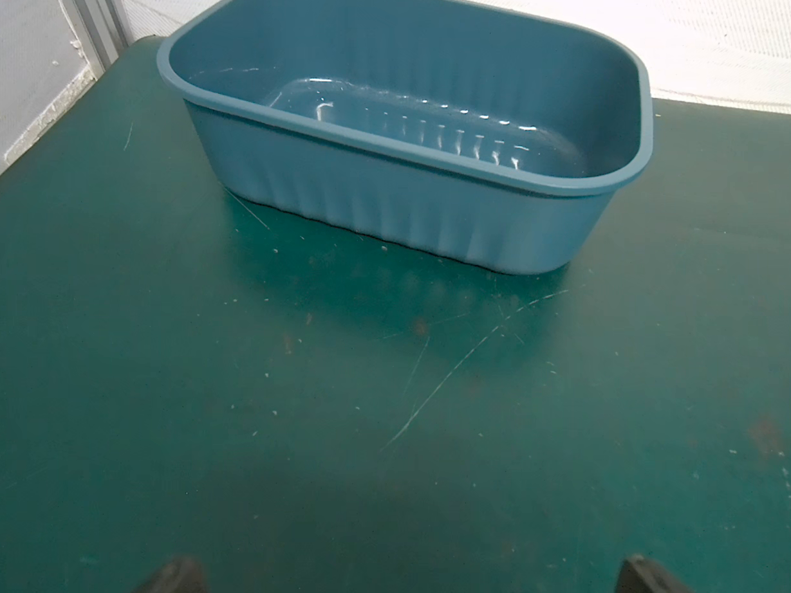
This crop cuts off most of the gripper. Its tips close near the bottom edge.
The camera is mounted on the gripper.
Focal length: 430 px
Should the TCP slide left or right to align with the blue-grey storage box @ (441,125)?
Right.
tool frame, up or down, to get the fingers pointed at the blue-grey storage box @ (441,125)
Up.
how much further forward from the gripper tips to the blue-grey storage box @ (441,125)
28 cm.
